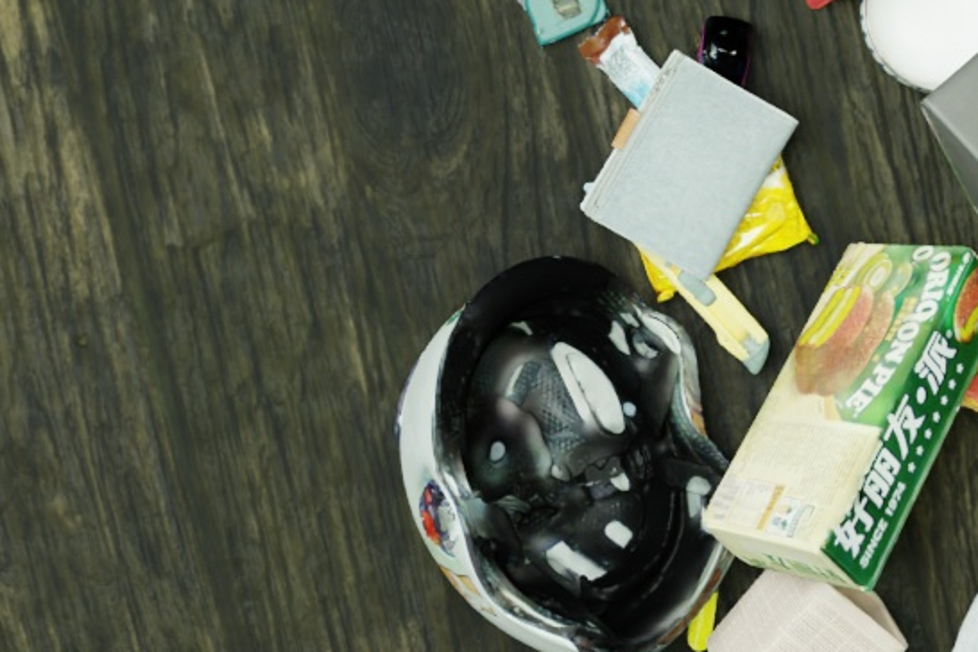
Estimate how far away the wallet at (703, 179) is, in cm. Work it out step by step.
Edge pixels: (738, 85), (641, 250)
Real size ≈ 13.2 cm
Size in pixels = √((738 - 641)² + (250 - 85)²) = 191 px
Focal length ≈ 1640 px
Depth = focal length · real size / size in pixels = 1640 · 13.2 / 191 = 113.3 cm
